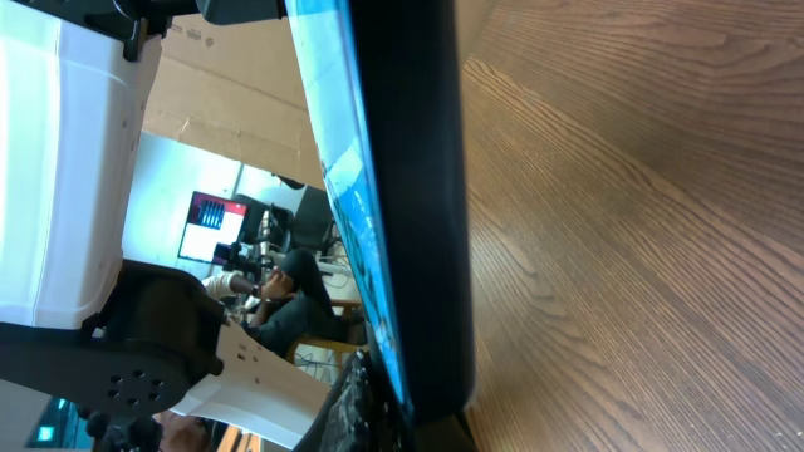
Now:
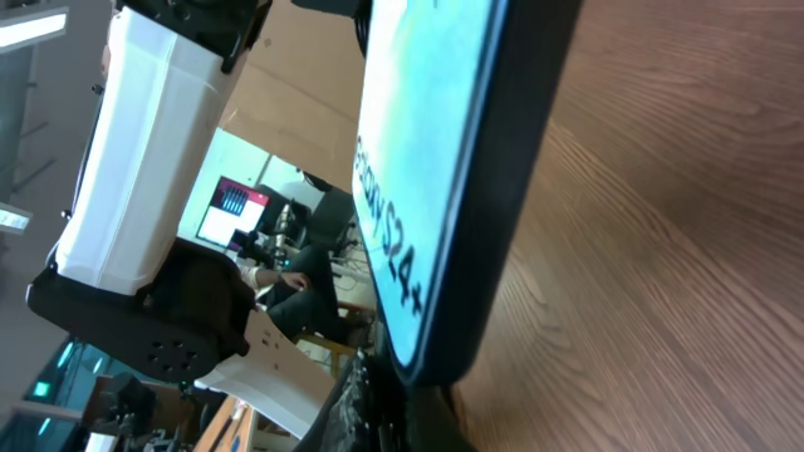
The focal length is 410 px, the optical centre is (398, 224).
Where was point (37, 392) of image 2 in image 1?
[41, 437]
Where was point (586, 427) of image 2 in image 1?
[592, 394]
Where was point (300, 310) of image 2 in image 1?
[295, 315]
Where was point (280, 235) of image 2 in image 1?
[264, 242]
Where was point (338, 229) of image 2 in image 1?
[322, 227]
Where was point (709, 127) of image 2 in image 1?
[676, 65]
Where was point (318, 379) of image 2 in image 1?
[310, 387]
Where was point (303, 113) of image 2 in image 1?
[260, 113]
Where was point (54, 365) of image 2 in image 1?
[55, 407]
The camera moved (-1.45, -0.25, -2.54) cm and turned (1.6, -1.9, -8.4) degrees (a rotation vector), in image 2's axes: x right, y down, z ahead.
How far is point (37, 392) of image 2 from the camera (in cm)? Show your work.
Match in image 1: (41, 437)
Lens distortion: small
With the camera's turn undone = (41, 437) rotated by (-1.6, 1.9, 8.4) degrees = (33, 392)
Shift in x = 33 - 37 = -4 px, too small to triangulate
Depth by eye ≈ 355.3 cm
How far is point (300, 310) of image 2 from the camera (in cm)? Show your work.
Match in image 1: (295, 315)
Lens distortion: small
With the camera's turn undone = (295, 315) rotated by (-1.6, 1.9, 8.4) degrees = (296, 311)
Shift in x = 296 - 300 = -4 px, too small to triangulate
Depth by eye ≈ 209.4 cm
